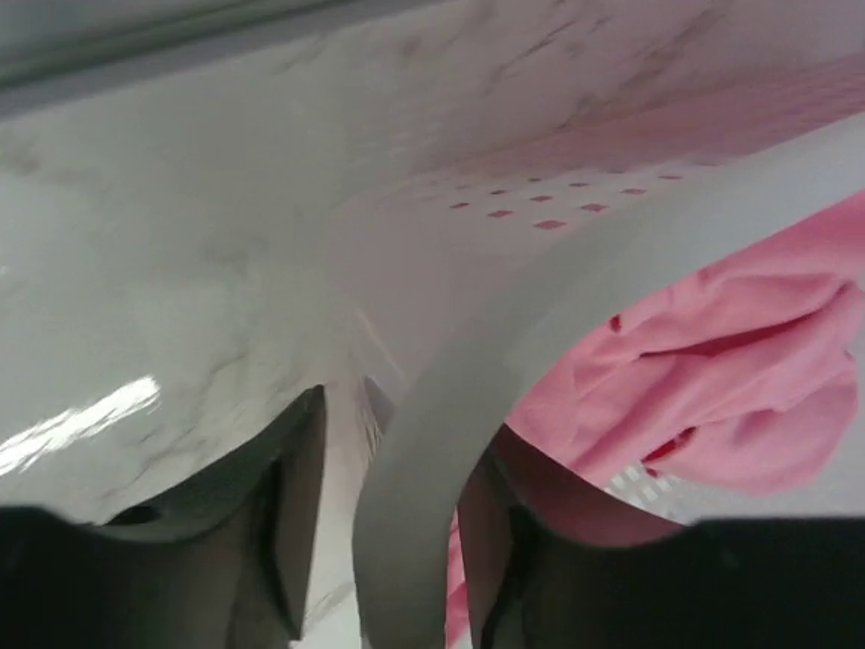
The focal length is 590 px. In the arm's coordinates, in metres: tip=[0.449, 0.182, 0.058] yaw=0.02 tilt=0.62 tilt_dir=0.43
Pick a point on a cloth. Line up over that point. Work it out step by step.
Cloth: at (720, 383)
Spot straight below the gripper: (312, 281)
Offset right in the picture ≈ 0.134 m
Offset up in the picture ≈ -0.060 m
Picture right, in the arm's axes = (cos(yaw), sin(yaw)) = (cos(0.02), sin(0.02)) = (1.000, 0.020)
Picture up, in the arm's axes = (-sin(yaw), cos(yaw)) = (-0.020, 1.000)
Move = offset right × picture right + offset up × picture up = 0.134 × (1.000, 0.020) + (-0.060) × (-0.020, 1.000) = (0.135, -0.057) m
Goal = tip + move = (0.449, 0.182) + (0.135, -0.057) = (0.584, 0.125) m
Distance to move = √(0.135² + (-0.057)²) = 0.147 m
Lined up before the move (within 0.02 m)? 0.147 ≥ 0.02, so no
